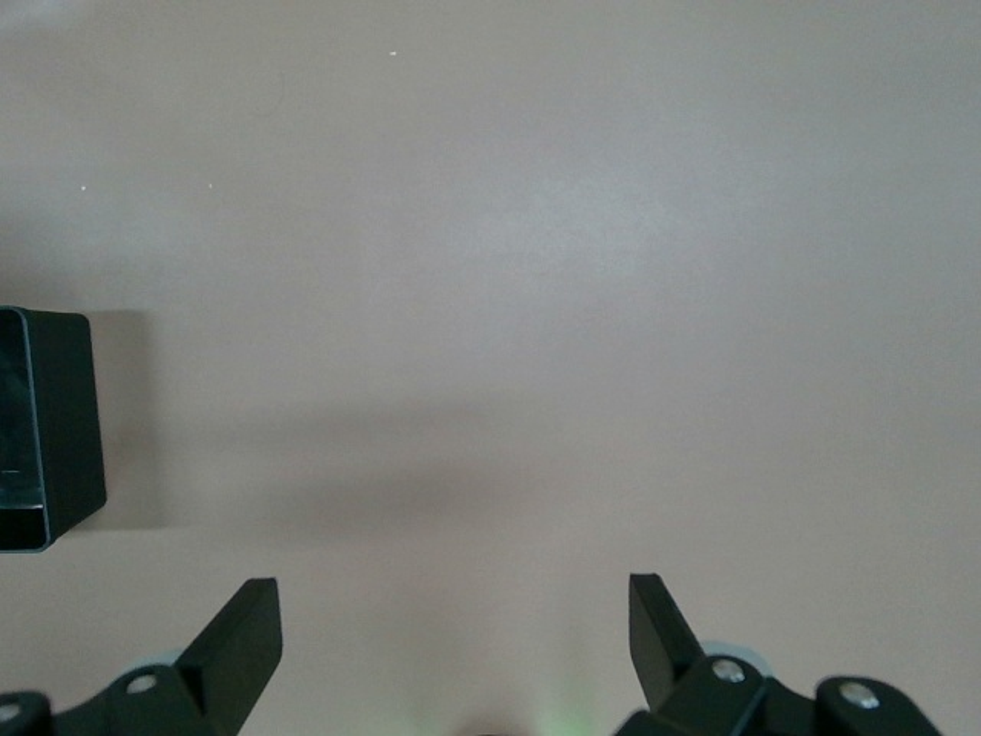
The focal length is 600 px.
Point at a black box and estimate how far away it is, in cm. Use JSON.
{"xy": [52, 476], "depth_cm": 58.0}
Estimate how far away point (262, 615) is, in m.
0.139
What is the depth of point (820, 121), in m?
0.623
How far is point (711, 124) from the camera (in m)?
0.625
